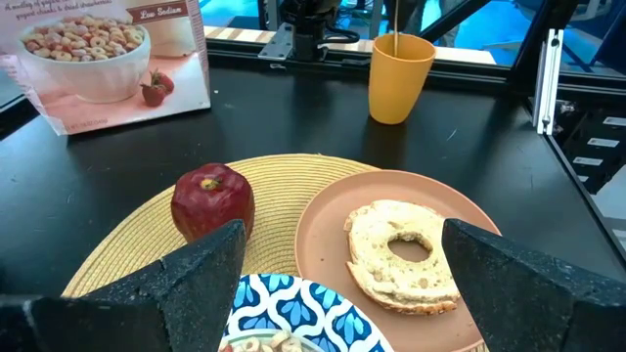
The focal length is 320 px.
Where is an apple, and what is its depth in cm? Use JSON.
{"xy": [212, 198], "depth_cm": 23.4}
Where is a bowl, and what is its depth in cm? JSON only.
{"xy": [292, 315], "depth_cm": 22.3}
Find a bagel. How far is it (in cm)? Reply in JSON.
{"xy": [403, 255], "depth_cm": 28.2}
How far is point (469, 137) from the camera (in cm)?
43.6
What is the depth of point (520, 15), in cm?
323.6
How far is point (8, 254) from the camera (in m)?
0.285
